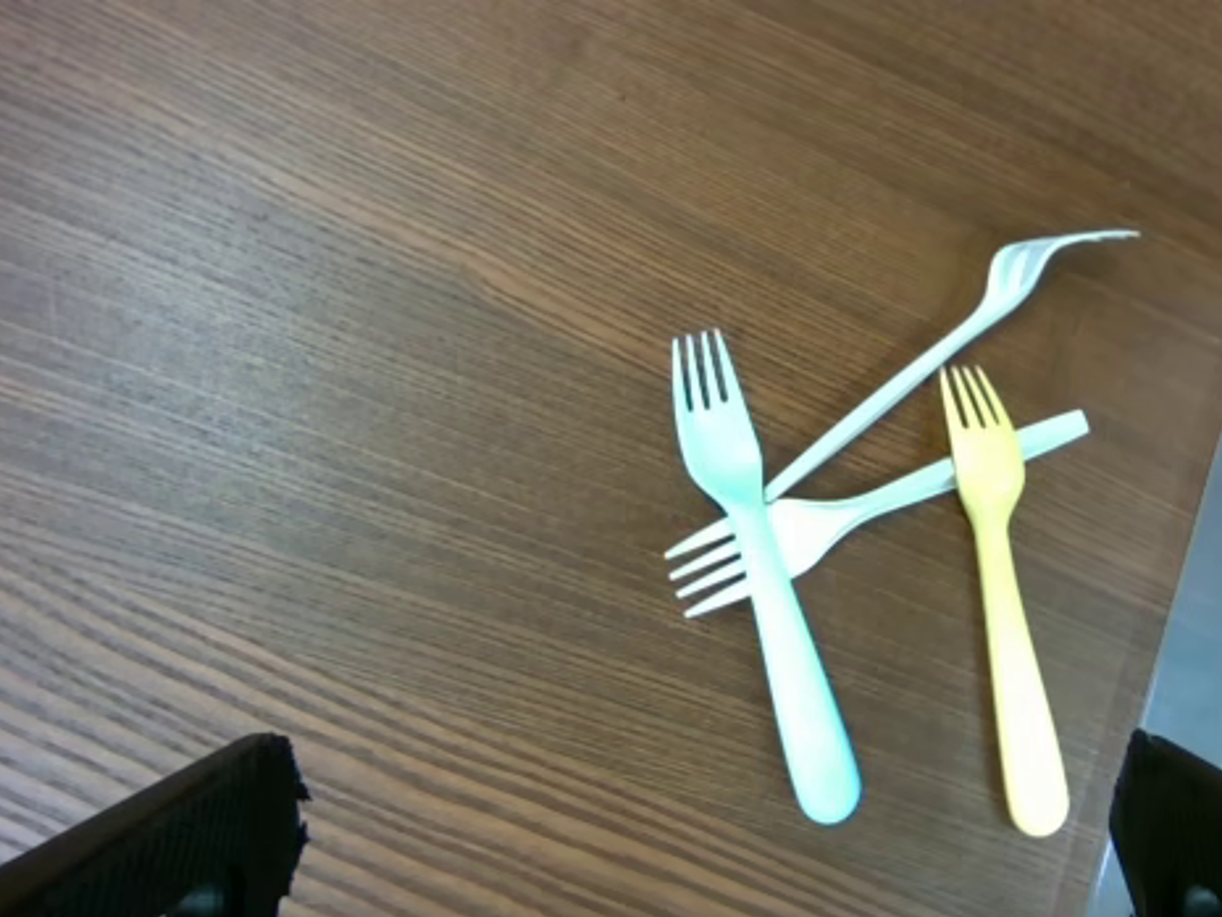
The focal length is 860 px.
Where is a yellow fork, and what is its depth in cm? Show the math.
Pixel: (981, 429)
Endpoints: (973, 370), (1047, 834)
Apparent span = sqrt((1047 - 973)**2 + (834 - 370)**2) = 470 px
Actual span ~ 15.7 cm
Distance = focal length * actual span / apparent span = 860 * 15.7 / 470 = 28.7 cm
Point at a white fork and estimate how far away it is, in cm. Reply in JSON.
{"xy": [810, 524], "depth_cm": 27.3}
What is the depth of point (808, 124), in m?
0.299
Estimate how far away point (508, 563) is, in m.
0.258
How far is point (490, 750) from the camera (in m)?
0.250
